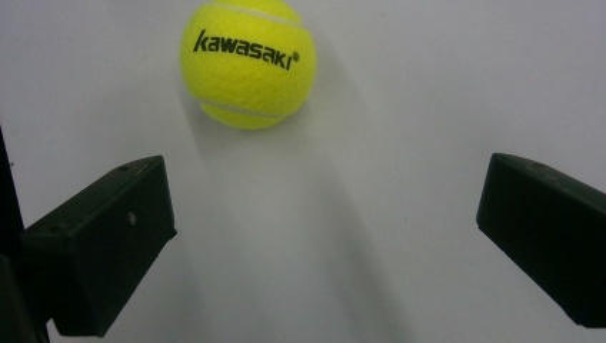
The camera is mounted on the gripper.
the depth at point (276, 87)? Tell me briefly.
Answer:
The camera sees point (276, 87) at a depth of 13.9 cm.
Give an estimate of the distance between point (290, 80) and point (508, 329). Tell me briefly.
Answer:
Measured in 3D, the distance from point (290, 80) to point (508, 329) is 16.2 cm.
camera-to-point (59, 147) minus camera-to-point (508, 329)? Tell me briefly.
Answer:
Point (59, 147) sits deeper in the scene than point (508, 329), by 2.7 cm.
